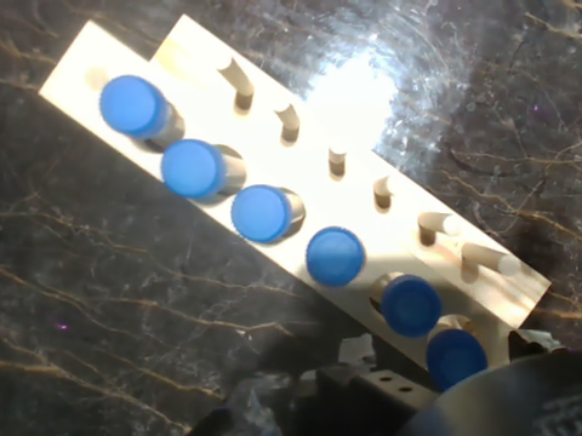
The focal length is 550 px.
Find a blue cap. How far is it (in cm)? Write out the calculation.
Location: (334, 250)
Endpoints: (321, 283), (347, 231)
Apparent size = sqrt((347 - 321)^2 + (283 - 231)^2) = 58 px
Physical size: about 2.0 cm
Depth = focal length * physical size / apparent size = 550 * 2.0 / 58 = 19.0 cm
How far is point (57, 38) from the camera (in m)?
0.29
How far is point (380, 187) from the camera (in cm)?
27.6
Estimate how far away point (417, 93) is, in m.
0.30
